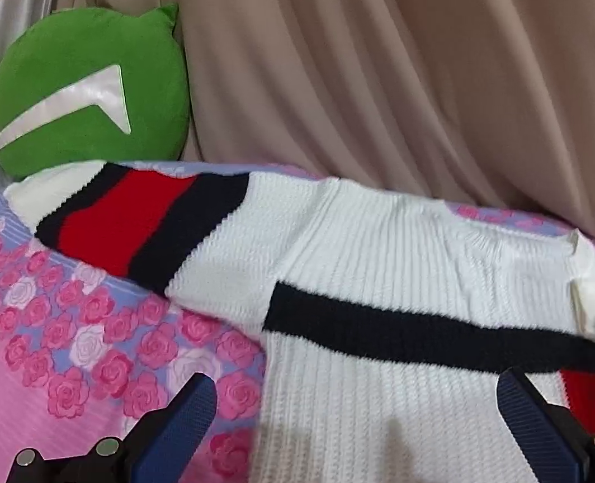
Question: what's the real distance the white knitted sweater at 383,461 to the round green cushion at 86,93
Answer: approx 51.5 cm

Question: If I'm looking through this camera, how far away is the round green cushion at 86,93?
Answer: Approximately 37.6 cm.

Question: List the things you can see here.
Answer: Sweater, green cushion, floral sheet, curtain, gripper fingers

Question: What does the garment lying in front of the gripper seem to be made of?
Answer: It seems to be made of ribbed knitted yarn.

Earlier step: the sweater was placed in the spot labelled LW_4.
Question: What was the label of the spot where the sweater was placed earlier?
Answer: The sweater was placed in the spot labelled LW_4.

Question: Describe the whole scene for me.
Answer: A garment with black and red bands on white is spread out on a bed-like surface covered in rose-patterned fabric. A green cushion sits at the upper left, and a brownish curtain hangs behind. Two dark gripper fingers reach in from the bottom of the view.

